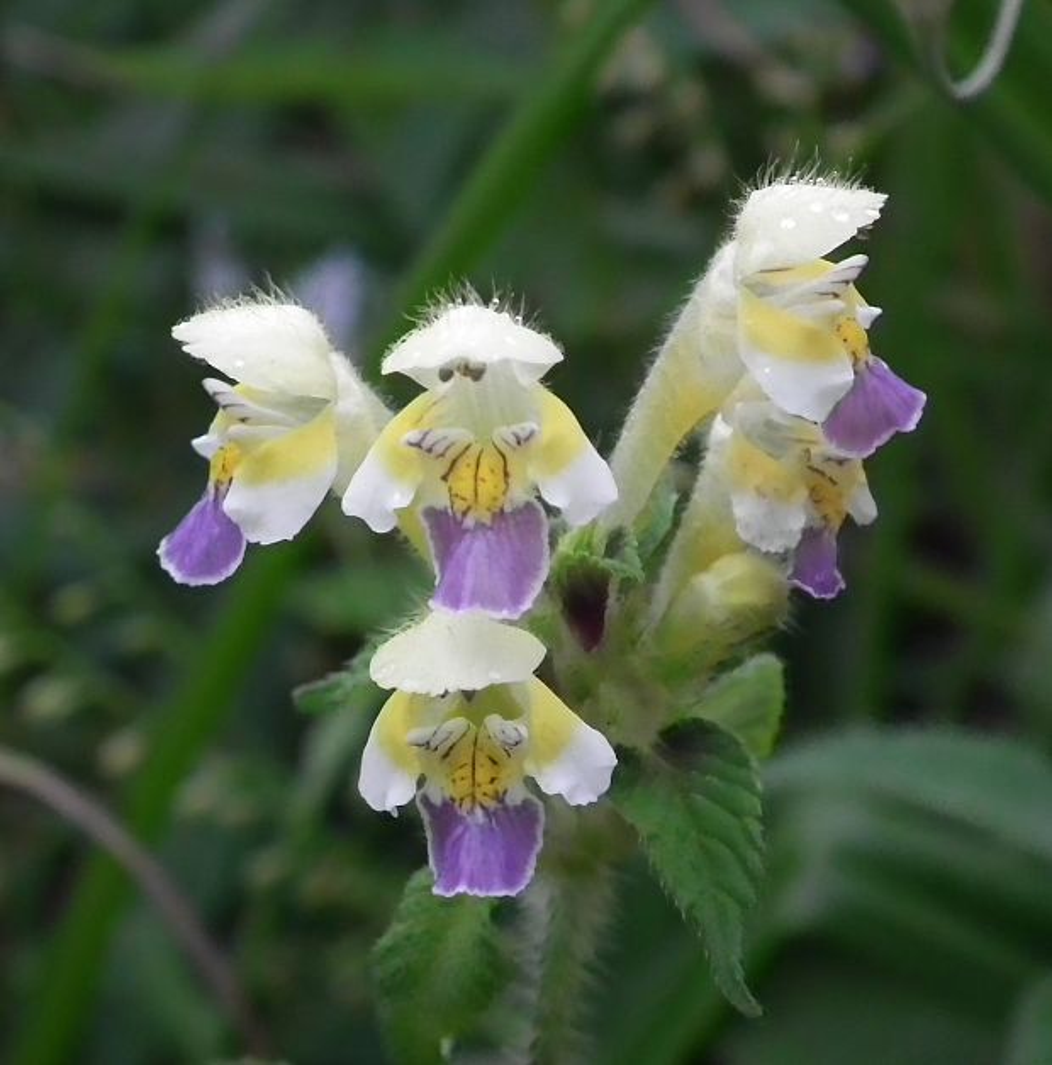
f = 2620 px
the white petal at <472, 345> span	1.3 cm
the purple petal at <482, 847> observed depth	19.9 cm
